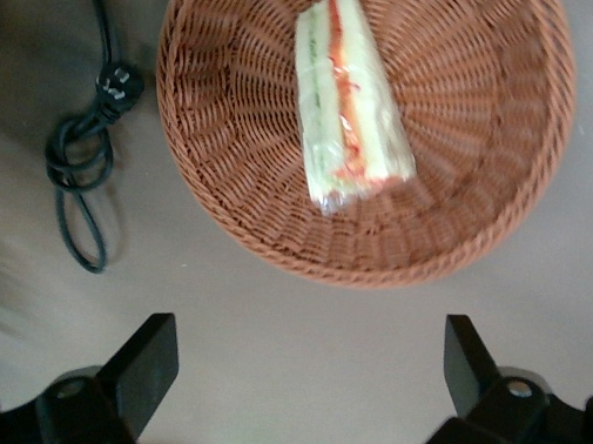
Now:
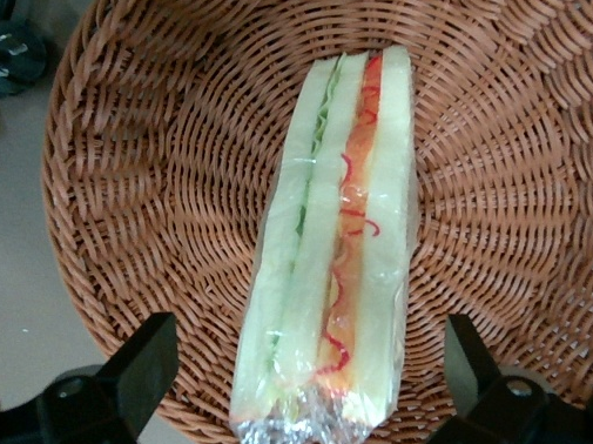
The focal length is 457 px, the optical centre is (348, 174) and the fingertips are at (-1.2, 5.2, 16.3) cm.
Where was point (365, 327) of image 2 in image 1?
[365, 132]
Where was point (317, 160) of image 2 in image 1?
[316, 65]
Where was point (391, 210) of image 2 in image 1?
[362, 74]
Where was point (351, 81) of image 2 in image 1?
[322, 16]
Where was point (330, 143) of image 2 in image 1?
[320, 54]
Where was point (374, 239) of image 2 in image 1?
[358, 92]
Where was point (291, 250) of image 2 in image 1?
[316, 113]
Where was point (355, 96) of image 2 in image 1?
[327, 24]
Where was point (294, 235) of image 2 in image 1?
[315, 107]
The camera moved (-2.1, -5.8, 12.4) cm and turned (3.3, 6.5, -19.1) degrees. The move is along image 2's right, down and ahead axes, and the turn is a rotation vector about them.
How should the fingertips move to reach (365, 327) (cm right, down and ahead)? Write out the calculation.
Match in image 1: (365, 132)
Lens distortion: small
Without the rotation = (365, 132) rotated by (-3.3, -6.5, 19.1) degrees = (323, 157)
Parallax in y = 157 − 327 = -170 px
Pixels from centre = 157 − 174 = -17 px
Depth = (focal length × move down − pixels from centre × move ahead) ÷ parallax = (457 × (-5.8) − (-17) × 12.4) ÷ (-170) = (-2650.6 − (-210.8)) ÷ (-170) = -2439.8 ÷ (-170) = 14.4 cm
Right of the camera = (x − centre x) × depth ÷ focal length = (365 − 348) × 14.4 ÷ 457 = 0.5 cm
Down from the camera = (y − centre y) × depth ÷ focal length = (327 − 174) × 14.4 ÷ 457 = 4.8 cm
From the fingertips = (right, down, depth) − fingertips = (0.5, 4.8, 14.4) − (-1.2, 5.2, 16.3) = (1.7, -0.4, -1.9) cm
Would closing now pinch that exact spot? yes
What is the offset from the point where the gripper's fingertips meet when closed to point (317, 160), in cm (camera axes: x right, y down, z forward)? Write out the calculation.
Match in image 1: (316, 65)
Lens distortion: small
Without the rotation = (316, 65) rotated by (-3.3, -6.5, 19.1) degrees = (298, 78)
Parallax in y = 78 − 160 = -82 px
Pixels from centre = 78 − 174 = -96 px
Depth = (focal length × move down − pixels from centre × move ahead) ÷ parallax = (457 × (-5.8) − (-96) × 12.4) ÷ (-82) = (-2650.6 − (-1190.4)) ÷ (-82) = -1460.2 ÷ (-82) = 17.8 cm
Right of the camera = (x − centre x) × depth ÷ focal length = (317 − 348) × 17.8 ÷ 457 = -1.2 cm
Down from the camera = (y − centre y) × depth ÷ focal length = (160 − 174) × 17.8 ÷ 457 = -0.5 cm
From the fingertips = (right, down, depth) − fingertips = (-1.2, -0.5, 17.8) − (-1.2, 5.2, 16.3) = (0.0, -5.7, 1.5) cm
Would closing now pinch that exact spot? no
